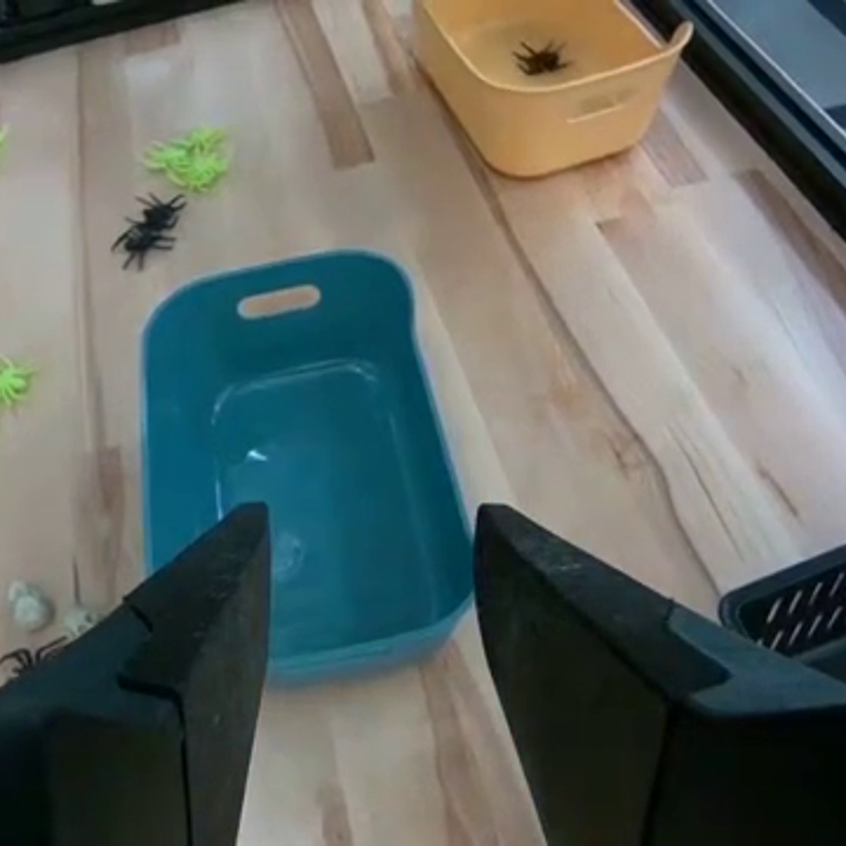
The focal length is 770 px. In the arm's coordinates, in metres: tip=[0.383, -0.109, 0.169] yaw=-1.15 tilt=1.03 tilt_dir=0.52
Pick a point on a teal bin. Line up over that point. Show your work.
Teal bin: at (292, 426)
Where the gripper would land: (430, 799)
Error right in the picture ≈ -0.045 m
Error up in the picture ≈ 0.142 m
Picture right, in the arm's axes = (cos(yaw), sin(yaw)) = (cos(-1.15), sin(-1.15)) = (0.408, -0.913)
Picture up, in the arm's axes = (-sin(yaw), cos(yaw)) = (0.913, 0.408)
Move = error right · picture right + error up · picture up = -0.045 · (0.408, -0.913) + 0.142 · (0.913, 0.408) = (0.111, 0.099) m
New position = tip + move = (0.383, -0.109) + (0.111, 0.099) = (0.494, -0.010) m
Length of the move = √(0.111² + 0.099²) = 0.149 m
Lined up already (within 0.02 m)? 0.149 ≥ 0.02, so no
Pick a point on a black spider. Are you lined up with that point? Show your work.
Black spider: at (539, 62)
Where the gripper would land: (430, 799)
Error right in the picture ≈ 0.095 m
Error up in the picture ≈ 0.377 m
Picture right, in the arm's axes = (cos(yaw), sin(yaw)) = (cos(-1.15), sin(-1.15)) = (0.408, -0.913)
Picture up, in the arm's axes = (-sin(yaw), cos(yaw)) = (0.913, 0.408)
Move = error right · picture right + error up · picture up = 0.095 · (0.408, -0.913) + 0.377 · (0.913, 0.408) = (0.383, 0.067) m
New position = tip + move = (0.383, -0.109) + (0.383, 0.067) = (0.766, -0.042) m
Length of the move = √(0.383² + 0.067²) = 0.389 m
Lined up (within 0.02 m)? 0.389 ≥ 0.02, so no
